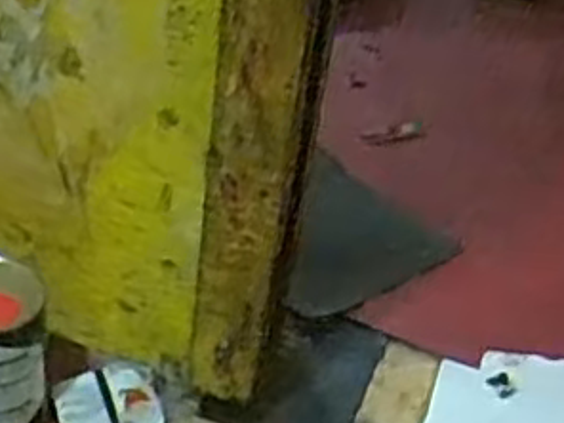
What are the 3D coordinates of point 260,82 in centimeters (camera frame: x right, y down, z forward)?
(-1.7, -9.3, 80.9)

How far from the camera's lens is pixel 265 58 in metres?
0.80

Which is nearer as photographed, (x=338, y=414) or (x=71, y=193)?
(x=71, y=193)

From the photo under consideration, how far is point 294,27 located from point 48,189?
31.0 centimetres

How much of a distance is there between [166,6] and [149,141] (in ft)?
0.41

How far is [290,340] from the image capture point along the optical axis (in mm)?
1114

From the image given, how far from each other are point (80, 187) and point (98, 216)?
0.03 m

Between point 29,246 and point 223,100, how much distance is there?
0.31 meters

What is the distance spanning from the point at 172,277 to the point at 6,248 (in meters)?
0.18

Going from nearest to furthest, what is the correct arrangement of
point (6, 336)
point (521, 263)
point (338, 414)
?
point (6, 336), point (338, 414), point (521, 263)

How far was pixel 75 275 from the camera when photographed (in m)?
1.01

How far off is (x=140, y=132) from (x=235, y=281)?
0.479 ft

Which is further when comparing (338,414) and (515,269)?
(515,269)

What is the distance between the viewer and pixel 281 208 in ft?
2.91

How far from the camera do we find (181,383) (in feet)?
3.52

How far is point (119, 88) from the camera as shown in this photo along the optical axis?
0.90 metres

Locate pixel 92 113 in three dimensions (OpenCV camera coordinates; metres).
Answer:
(-0.159, -0.082, 0.917)

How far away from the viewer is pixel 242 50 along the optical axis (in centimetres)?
78.4

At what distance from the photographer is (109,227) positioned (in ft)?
3.19

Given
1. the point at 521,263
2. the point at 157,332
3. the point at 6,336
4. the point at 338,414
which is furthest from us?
the point at 521,263

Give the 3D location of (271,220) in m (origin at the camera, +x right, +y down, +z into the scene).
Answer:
(-0.009, 0.007, 0.893)

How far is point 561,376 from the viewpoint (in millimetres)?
1149

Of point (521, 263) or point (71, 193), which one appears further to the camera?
point (521, 263)
